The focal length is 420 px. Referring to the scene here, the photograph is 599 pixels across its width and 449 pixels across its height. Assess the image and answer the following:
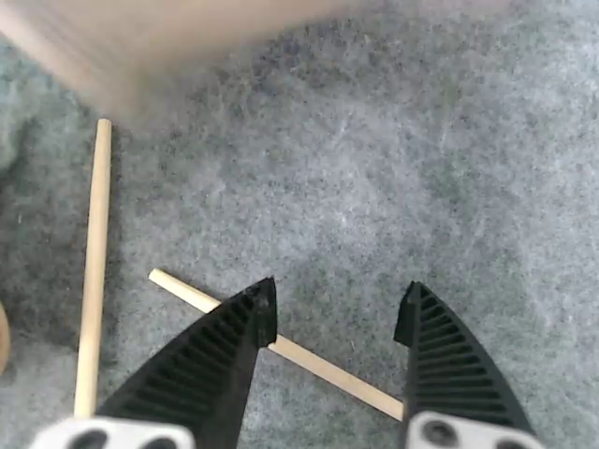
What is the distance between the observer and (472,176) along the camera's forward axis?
0.542ft

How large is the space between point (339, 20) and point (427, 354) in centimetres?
13.4

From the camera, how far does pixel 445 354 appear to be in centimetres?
9.7

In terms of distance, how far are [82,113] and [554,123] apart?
18.2cm

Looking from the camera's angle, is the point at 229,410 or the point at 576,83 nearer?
the point at 229,410

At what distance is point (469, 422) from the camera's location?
76 mm

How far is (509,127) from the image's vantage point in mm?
171

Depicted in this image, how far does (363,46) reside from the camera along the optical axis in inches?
6.66

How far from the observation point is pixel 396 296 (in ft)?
0.507

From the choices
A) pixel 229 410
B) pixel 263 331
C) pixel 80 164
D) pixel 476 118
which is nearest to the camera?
pixel 229 410

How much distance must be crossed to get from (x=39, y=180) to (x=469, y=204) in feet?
0.509

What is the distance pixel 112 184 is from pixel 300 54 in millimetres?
85

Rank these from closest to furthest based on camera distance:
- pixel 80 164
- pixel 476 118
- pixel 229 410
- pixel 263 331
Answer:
pixel 229 410
pixel 263 331
pixel 80 164
pixel 476 118

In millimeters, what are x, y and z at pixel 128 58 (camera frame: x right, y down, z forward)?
(-66, -61, 156)

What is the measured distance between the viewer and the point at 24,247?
0.141 meters

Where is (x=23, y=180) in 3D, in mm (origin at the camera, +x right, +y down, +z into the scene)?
(-97, -15, 144)

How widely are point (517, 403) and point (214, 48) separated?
0.492 ft

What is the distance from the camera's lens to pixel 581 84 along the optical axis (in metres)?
0.178

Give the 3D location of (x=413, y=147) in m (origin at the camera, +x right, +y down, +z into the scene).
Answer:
(0.041, -0.030, 0.165)

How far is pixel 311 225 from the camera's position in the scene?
15.5 centimetres

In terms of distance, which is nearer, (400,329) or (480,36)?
(400,329)

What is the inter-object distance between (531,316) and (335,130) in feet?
0.333

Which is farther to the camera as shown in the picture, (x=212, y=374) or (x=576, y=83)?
(x=576, y=83)
